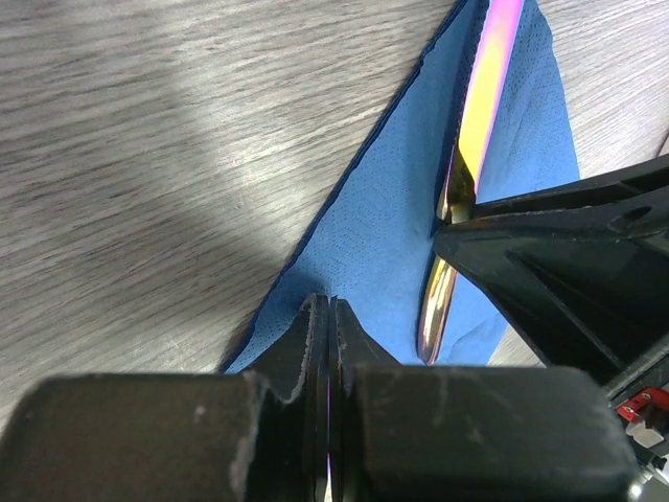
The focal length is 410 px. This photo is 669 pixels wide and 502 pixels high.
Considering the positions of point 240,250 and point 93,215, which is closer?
point 93,215

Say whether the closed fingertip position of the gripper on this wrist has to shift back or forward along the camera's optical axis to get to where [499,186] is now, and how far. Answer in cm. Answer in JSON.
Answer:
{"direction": "forward", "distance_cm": 4.0}

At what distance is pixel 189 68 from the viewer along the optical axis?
0.288 ft

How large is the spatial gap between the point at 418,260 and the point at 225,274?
8.9 centimetres

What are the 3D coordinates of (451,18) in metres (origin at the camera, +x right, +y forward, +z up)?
(0.036, 0.127, 0.073)

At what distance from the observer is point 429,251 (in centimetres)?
17.8

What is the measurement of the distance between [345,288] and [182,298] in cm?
6.3

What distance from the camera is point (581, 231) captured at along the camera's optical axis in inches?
4.43

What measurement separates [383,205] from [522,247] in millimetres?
49

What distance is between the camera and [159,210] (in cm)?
9.9

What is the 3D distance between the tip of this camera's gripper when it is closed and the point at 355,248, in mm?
23

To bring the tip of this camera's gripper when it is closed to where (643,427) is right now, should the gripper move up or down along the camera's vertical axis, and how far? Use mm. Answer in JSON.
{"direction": "down", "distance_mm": 31}

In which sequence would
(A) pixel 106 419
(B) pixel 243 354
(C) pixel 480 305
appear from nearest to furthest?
(A) pixel 106 419, (B) pixel 243 354, (C) pixel 480 305

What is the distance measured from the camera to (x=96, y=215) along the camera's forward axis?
90mm

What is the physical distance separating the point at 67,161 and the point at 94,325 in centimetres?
4.2

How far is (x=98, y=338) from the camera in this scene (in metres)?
0.104

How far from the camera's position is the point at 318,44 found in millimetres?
104

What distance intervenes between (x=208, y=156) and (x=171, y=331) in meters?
0.052

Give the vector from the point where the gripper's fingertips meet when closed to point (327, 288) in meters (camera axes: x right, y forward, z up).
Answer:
(0.000, 0.001, 0.006)

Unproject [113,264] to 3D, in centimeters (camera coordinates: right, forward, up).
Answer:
(-5.3, 9.8, -0.3)

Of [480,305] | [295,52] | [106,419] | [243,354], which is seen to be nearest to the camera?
[106,419]

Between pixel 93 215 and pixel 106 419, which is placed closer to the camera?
pixel 106 419

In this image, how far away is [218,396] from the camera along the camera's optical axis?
32 mm

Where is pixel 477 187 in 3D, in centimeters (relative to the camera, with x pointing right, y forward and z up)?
(6.0, 17.5, 2.8)

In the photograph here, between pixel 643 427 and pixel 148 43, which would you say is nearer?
pixel 148 43

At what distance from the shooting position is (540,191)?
0.150m

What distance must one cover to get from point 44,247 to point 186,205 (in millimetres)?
31
